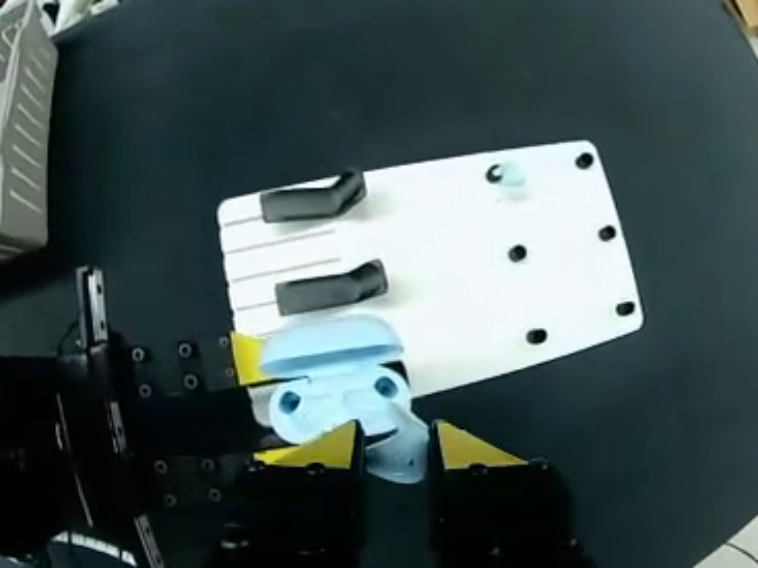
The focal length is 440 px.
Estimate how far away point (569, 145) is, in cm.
32.5
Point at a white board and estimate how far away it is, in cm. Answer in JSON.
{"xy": [461, 304], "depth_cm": 29.4}
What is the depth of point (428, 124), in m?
0.325
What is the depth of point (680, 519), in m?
0.290
